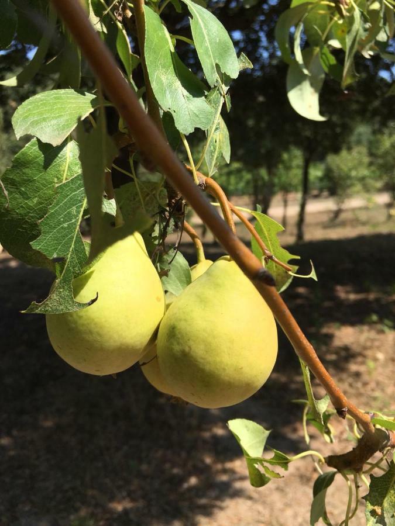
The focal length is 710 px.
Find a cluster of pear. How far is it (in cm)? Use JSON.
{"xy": [186, 335], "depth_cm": 45.9}
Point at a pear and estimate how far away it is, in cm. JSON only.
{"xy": [217, 339], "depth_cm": 46.1}
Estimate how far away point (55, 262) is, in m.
0.450
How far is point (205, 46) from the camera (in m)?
0.489
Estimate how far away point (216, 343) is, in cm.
45.9
